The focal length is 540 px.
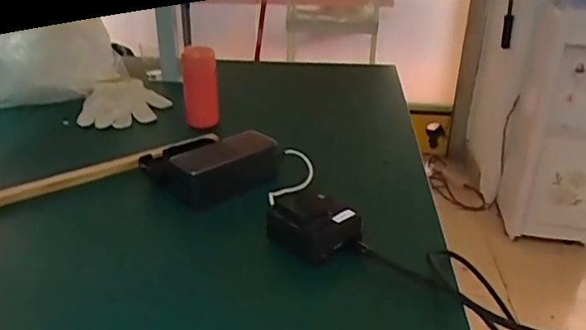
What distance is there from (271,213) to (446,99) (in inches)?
74.71

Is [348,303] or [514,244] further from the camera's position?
[514,244]

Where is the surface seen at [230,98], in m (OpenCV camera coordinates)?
(-0.150, -0.160, 1.297)

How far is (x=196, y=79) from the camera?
808 millimetres

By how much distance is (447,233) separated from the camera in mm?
1790

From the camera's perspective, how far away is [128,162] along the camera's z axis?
2.210 ft

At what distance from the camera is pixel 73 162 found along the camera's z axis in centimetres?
80.1

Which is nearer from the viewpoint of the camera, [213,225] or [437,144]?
[213,225]

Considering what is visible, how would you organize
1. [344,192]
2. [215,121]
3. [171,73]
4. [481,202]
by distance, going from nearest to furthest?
1. [215,121]
2. [171,73]
3. [344,192]
4. [481,202]

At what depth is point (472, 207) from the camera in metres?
1.886

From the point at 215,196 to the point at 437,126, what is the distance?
1708 mm

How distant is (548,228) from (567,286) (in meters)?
0.208

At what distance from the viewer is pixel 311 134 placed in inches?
48.27

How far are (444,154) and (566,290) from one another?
851mm

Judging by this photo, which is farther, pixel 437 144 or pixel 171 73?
pixel 437 144

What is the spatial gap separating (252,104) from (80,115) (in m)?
0.475

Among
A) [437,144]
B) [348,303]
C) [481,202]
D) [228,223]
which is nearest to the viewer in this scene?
[348,303]

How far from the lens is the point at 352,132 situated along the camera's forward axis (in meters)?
1.150

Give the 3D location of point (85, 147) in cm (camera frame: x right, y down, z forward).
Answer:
(-31.3, -2.7, 81.2)

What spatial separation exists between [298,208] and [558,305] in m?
1.262

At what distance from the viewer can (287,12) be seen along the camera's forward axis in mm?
2160

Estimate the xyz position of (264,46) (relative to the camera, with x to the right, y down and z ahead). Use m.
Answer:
(-0.125, -0.520, 2.364)

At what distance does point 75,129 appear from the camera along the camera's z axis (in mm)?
829
